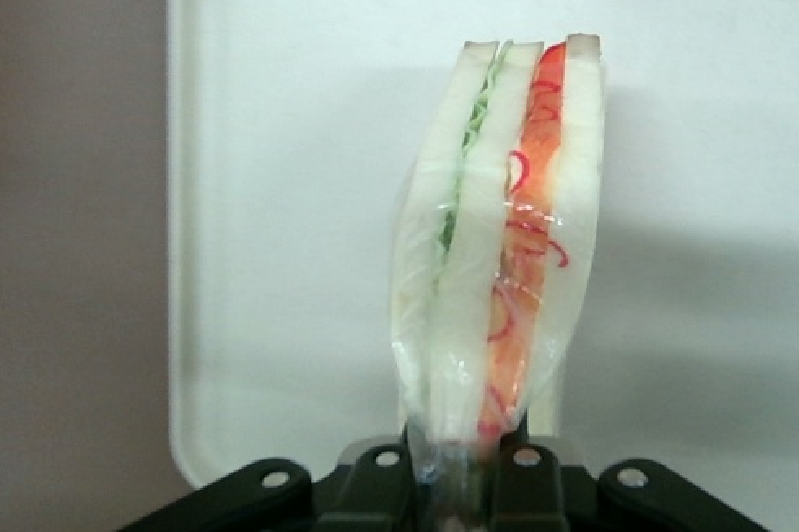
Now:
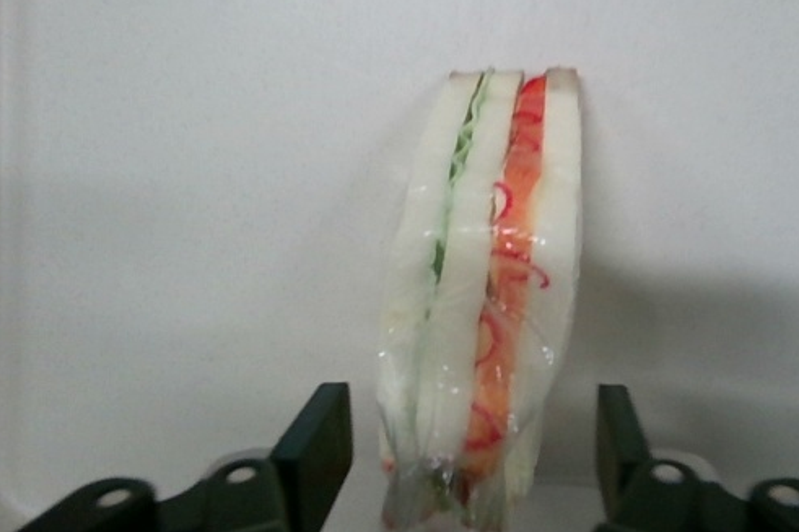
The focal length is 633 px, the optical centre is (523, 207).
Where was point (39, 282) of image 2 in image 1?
[239, 282]
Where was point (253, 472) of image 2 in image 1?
on the gripper
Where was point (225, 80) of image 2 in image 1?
[397, 112]
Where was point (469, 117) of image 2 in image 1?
moved
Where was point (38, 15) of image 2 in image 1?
[237, 59]
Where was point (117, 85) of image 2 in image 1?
[304, 117]
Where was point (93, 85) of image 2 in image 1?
[283, 117]
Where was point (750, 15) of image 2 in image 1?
out of view
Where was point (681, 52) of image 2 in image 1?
[783, 86]
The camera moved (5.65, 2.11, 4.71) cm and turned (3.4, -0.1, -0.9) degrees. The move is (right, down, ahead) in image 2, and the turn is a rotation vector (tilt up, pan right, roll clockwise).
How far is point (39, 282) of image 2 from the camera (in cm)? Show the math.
Match in image 1: (239, 282)
Lens distortion: small
Without the rotation = (239, 282) rotated by (-3.4, 0.1, 0.9) degrees = (236, 316)
Disparity in x = 236 - 39 = 197 px
Pixels from centre = 236 - 523 = -287 px
Depth = (focal length * move right - pixels from centre * move ahead) / disparity = (633 * 5.65 - (-287) * 4.71) / 197 = (3576.45 - (-1351.77)) / 197 = 4928.22 / 197 = 25.0 cm
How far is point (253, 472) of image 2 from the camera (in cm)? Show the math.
Match in image 1: it moves with the camera, so can't triangulate
Depth by eye: about 11.3 cm
